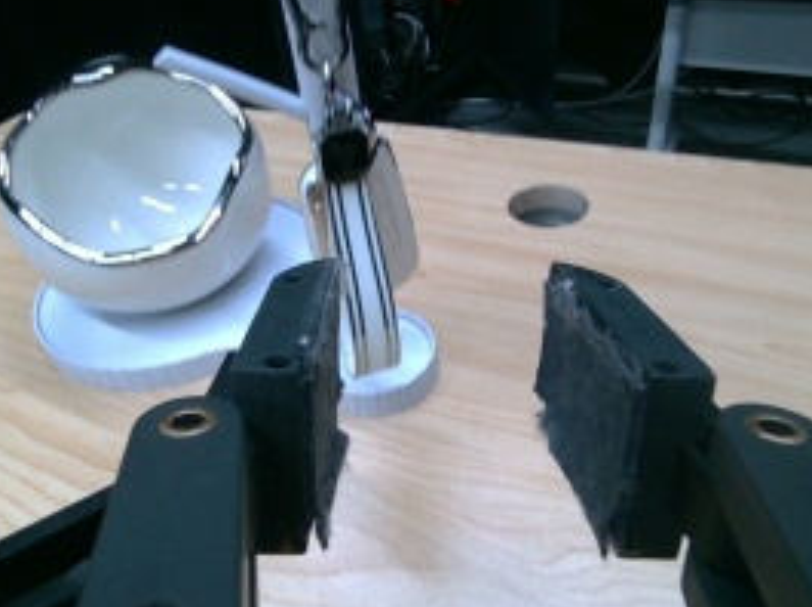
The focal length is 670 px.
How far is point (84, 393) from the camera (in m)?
0.337
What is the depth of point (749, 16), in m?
1.383
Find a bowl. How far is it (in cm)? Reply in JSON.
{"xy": [133, 188], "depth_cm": 38.7}
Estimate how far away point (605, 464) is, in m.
0.084
